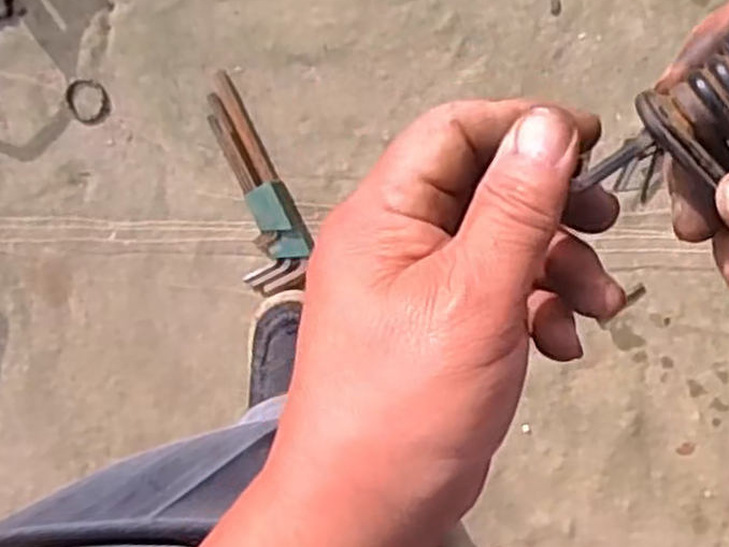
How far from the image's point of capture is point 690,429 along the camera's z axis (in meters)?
0.663

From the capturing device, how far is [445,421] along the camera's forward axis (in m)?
0.214

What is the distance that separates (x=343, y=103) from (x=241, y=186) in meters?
0.105

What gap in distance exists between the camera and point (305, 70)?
673mm

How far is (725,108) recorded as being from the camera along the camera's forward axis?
0.200 m

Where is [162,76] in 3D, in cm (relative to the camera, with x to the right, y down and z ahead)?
(-16.1, -15.9, 68.7)

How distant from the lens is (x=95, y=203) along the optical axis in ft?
2.351

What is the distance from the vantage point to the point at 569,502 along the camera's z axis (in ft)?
2.268

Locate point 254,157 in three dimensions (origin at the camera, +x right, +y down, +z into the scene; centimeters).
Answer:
(-8.7, -9.3, 67.7)

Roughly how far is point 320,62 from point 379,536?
0.510 m

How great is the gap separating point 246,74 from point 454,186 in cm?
46.9

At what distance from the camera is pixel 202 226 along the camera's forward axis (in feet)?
2.283

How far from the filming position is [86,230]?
0.720 meters

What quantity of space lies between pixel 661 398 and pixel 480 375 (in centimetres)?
49.7

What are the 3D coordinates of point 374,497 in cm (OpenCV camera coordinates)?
(0.3, 5.7, 21.8)

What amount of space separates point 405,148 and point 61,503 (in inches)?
11.79

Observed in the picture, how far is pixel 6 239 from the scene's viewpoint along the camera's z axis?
0.730 metres
